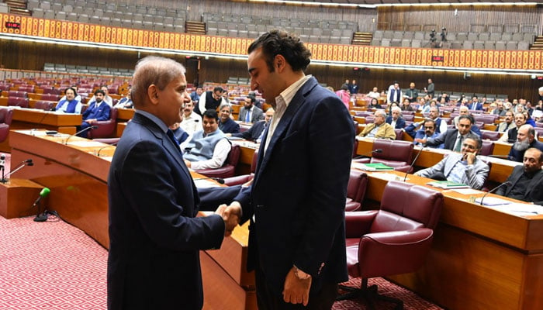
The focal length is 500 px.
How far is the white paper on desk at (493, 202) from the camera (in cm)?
296.3
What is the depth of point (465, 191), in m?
3.270
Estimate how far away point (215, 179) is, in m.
3.229
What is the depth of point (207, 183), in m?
2.986
